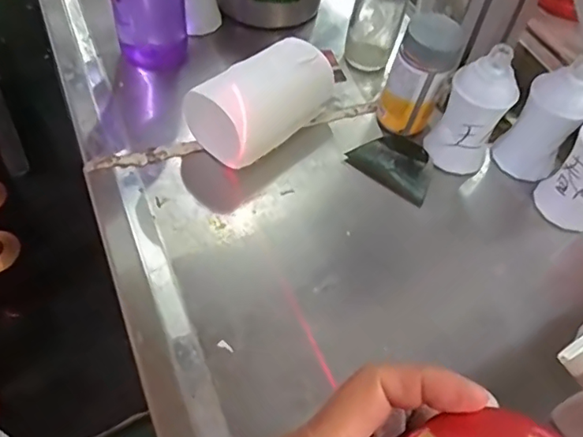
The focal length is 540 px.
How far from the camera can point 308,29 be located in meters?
0.64

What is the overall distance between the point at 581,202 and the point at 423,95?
0.545 feet

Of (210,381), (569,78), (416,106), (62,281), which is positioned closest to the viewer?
(210,381)

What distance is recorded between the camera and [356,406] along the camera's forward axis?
0.21 m

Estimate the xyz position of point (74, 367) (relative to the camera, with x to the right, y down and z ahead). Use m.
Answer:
(-0.371, 0.255, 0.907)

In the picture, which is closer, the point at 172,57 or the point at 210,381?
the point at 210,381

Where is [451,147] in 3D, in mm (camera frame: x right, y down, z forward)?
(150, -67, 504)

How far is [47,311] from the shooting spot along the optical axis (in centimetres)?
89.1

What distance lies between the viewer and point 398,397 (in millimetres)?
207

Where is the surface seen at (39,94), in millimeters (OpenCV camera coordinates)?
(-604, -298, 1269)

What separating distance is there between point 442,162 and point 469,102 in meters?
0.07

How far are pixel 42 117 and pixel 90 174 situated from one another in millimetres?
964

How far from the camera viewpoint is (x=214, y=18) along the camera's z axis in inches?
24.79

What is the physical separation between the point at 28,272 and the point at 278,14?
68.7cm

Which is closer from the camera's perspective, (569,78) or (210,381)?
(210,381)

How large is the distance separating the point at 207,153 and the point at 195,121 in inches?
1.54

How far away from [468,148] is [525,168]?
2.49 inches

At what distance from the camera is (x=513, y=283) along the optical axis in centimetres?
52.4

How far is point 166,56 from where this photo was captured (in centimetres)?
56.6

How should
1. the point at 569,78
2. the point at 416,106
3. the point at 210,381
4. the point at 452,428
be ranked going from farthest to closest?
the point at 416,106 > the point at 569,78 > the point at 210,381 > the point at 452,428

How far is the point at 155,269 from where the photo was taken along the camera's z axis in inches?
16.35

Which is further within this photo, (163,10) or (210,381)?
(163,10)

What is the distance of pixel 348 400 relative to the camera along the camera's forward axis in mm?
207
